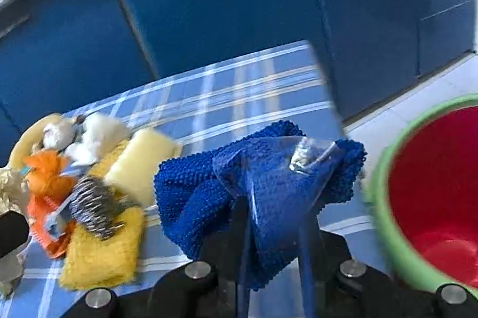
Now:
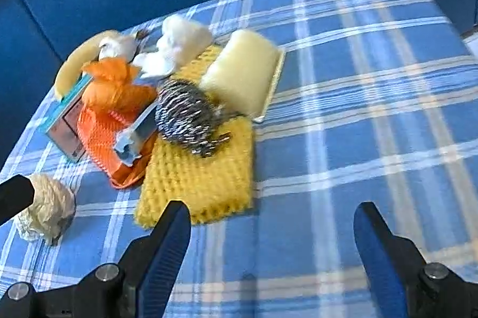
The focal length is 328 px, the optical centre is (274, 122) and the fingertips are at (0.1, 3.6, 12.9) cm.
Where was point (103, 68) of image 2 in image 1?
[38, 161]
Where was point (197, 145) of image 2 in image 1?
[97, 231]
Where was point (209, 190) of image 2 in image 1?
[106, 265]
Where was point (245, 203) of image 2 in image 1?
[128, 277]
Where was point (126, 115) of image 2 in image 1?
[54, 201]
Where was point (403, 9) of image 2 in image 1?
[291, 96]
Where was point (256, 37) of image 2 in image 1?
[155, 134]
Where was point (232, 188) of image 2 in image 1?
[120, 265]
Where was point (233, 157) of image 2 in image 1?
[123, 241]
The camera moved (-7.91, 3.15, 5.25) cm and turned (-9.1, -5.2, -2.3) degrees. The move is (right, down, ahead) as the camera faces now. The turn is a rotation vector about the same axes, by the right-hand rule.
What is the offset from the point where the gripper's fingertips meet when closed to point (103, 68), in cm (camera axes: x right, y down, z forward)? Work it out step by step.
In image 1: (38, 161)
Lens distortion: too large to triangulate
Estimated depth ≈ 25.7 cm
Right of the camera ≈ -15.0 cm
Down from the camera ≈ -4.8 cm
Offset = (right, down, depth) - fingertips = (-15.0, -4.8, 25.7) - (0.1, 3.6, 12.9) = (-15.1, -8.4, 12.8) cm
Would closing now pinch that exact spot? no
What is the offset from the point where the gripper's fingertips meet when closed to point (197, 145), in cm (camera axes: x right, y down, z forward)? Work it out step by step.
In image 1: (97, 231)
Lens distortion: too large to triangulate
Estimated depth ≈ 20.9 cm
Right of the camera = (x - centre x) × depth / focal length = (197 - 274) × 20.9 / 328 = -4.9 cm
Down from the camera = (y - centre y) × depth / focal length = (145 - 122) × 20.9 / 328 = 1.5 cm
Offset = (right, down, depth) - fingertips = (-4.9, 1.5, 20.9) - (0.1, 3.6, 12.9) = (-5.0, -2.1, 8.0) cm
Would closing now pinch that exact spot? no
